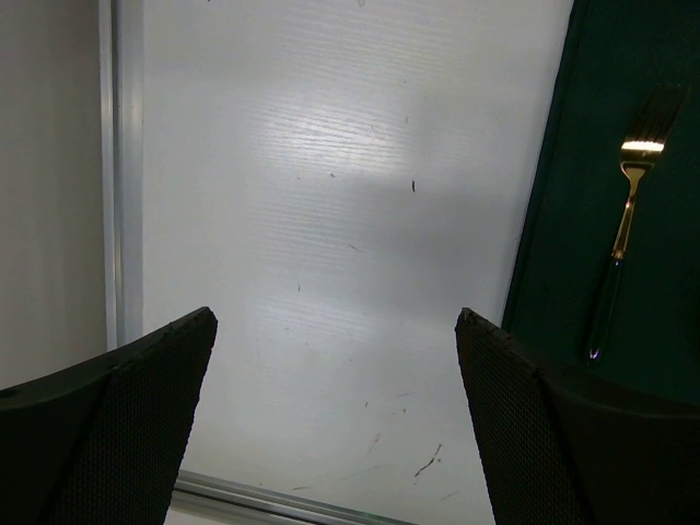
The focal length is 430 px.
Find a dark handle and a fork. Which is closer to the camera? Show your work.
Dark handle: pixel (602, 316), depth ≈ 30.1 cm
Fork: pixel (650, 128), depth ≈ 26.7 cm
Depths: 26.7 < 30.1
Answer: fork
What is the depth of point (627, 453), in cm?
5.7
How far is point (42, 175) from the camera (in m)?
0.348
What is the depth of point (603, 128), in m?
0.272
